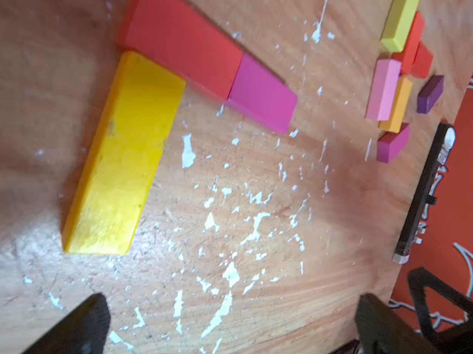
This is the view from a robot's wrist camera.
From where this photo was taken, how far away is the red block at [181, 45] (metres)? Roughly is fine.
Approximately 0.12 m.
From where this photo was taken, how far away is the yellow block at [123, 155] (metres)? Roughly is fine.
Approximately 0.12 m.
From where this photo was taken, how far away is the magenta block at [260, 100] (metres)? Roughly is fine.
Approximately 0.16 m.
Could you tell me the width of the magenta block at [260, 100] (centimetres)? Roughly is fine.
Approximately 3 cm.
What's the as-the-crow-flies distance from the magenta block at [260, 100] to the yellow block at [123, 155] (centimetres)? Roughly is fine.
Approximately 9 cm.
